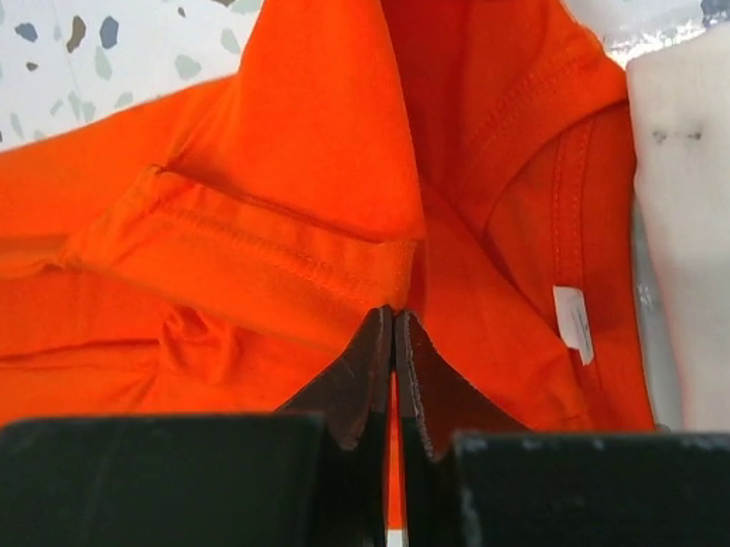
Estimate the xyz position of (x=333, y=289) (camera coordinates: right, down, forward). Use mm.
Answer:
(-11, 5, 194)

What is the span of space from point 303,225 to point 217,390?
0.126m

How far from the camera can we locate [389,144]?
180mm

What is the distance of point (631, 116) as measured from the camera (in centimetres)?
17.9

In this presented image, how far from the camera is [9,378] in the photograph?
1.155ft

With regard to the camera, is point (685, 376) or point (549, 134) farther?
point (549, 134)

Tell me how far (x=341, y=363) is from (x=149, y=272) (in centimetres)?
15.9

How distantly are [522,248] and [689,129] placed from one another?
0.080 meters

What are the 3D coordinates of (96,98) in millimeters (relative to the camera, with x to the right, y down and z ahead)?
(-141, -93, 298)

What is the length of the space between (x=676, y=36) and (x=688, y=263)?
8.9cm

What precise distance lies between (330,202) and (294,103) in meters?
0.036

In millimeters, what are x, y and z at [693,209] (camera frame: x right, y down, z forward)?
(100, -19, 162)

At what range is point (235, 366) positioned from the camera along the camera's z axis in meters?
0.281

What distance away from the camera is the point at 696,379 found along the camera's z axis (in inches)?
6.73

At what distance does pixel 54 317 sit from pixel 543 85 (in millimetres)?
294

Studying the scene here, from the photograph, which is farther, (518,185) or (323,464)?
(518,185)

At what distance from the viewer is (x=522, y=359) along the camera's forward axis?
9.02 inches

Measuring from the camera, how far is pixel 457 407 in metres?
0.082

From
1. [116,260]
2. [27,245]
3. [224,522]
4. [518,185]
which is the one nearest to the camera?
[224,522]

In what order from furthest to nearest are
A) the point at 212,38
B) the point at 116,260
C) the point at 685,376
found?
the point at 212,38
the point at 116,260
the point at 685,376

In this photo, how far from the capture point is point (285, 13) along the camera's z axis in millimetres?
186

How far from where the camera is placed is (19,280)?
0.333 meters

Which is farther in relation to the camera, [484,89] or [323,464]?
[484,89]
